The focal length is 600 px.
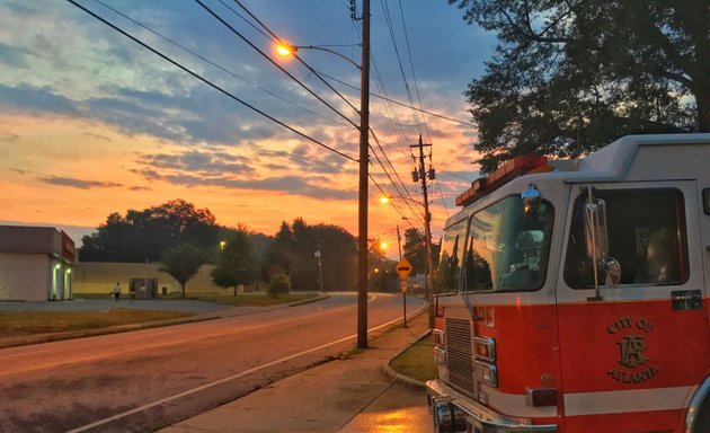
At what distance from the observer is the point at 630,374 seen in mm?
4242

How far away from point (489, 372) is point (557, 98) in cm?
1203

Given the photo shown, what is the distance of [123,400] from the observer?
32.2 feet

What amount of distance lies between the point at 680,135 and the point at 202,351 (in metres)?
14.6

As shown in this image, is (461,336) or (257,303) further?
(257,303)

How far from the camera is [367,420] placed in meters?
8.51

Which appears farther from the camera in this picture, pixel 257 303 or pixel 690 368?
pixel 257 303

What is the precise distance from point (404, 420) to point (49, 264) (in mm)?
40080

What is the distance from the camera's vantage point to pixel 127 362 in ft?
46.5

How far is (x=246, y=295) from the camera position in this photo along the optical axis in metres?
60.3

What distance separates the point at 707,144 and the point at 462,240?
2.05 m

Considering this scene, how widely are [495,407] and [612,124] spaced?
10.7 meters

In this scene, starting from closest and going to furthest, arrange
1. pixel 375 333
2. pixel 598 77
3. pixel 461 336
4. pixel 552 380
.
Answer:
1. pixel 552 380
2. pixel 461 336
3. pixel 598 77
4. pixel 375 333

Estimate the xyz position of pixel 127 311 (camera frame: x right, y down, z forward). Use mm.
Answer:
(-12095, 5072, 32031)

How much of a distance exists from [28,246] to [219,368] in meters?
32.6

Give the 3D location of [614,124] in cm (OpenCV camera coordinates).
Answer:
(581, -205, 1345)

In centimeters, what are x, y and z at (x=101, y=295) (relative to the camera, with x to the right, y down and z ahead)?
(-2753, 864, 6544)

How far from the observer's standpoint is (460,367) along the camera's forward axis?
5270 millimetres

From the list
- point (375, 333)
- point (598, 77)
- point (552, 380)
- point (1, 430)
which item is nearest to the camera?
point (552, 380)

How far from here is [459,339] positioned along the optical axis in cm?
531

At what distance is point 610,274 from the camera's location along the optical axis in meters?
4.14

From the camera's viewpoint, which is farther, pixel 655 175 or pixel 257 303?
pixel 257 303

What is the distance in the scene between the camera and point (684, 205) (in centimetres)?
438
